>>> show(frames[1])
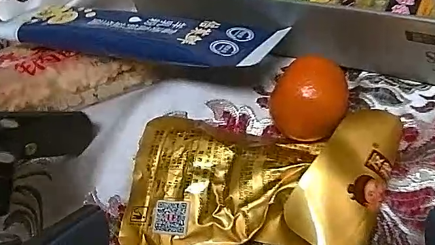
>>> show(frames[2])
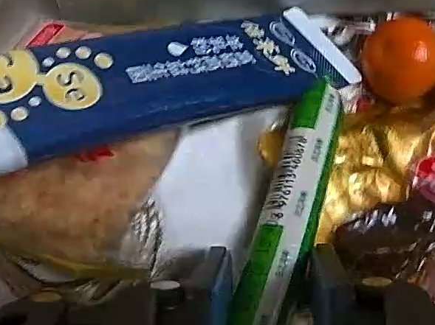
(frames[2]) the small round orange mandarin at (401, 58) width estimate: 3.5 cm.
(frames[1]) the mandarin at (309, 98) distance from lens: 18.3 cm.
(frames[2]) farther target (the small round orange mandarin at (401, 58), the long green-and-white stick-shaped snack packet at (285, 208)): The small round orange mandarin.
